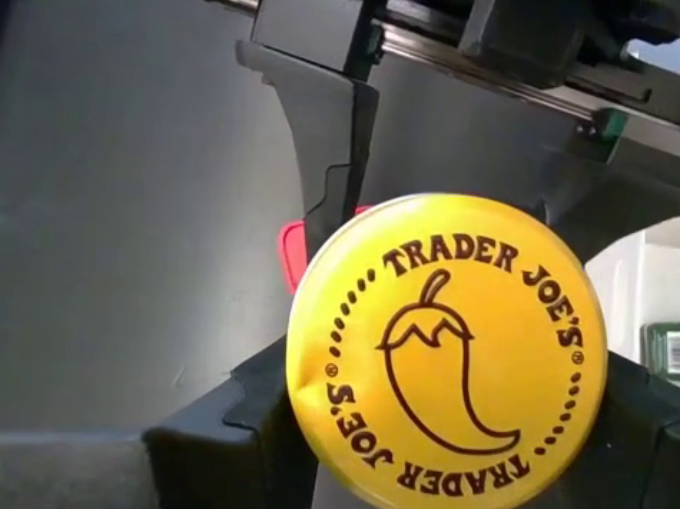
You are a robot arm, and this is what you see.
closer to camera (the surface at column 480, row 165 vs the yellow-lidded jar at column 445, row 349): The yellow-lidded jar at column 445, row 349.
the surface at column 360, row 113 camera range: 4.2 inches.
the surface at column 450, row 388 depth (from camera): 2.6 inches.
range to the surface at column 245, row 75: 14.5 inches.
